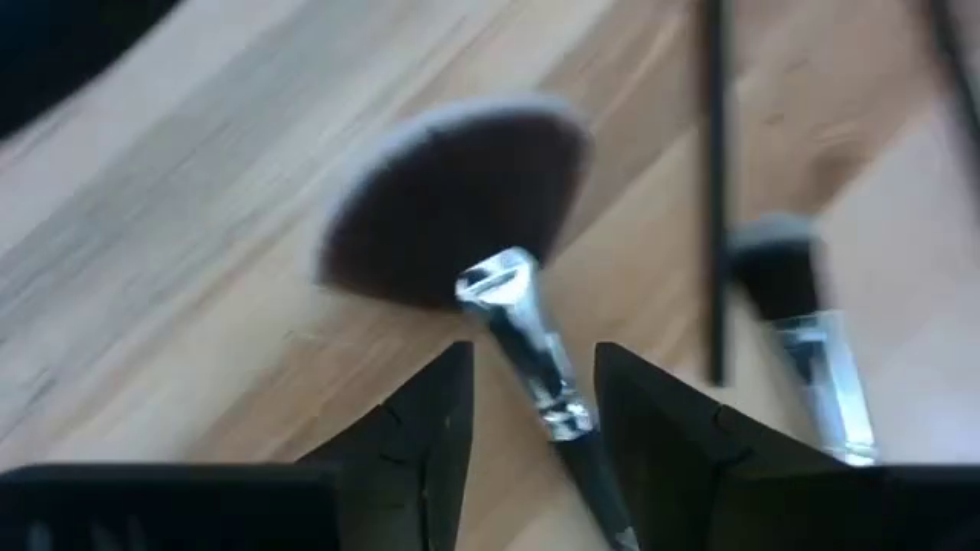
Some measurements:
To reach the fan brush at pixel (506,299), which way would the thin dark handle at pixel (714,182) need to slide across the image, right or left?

left

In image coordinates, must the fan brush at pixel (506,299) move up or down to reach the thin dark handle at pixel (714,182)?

up

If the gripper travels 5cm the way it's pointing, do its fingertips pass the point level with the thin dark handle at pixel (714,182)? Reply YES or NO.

YES

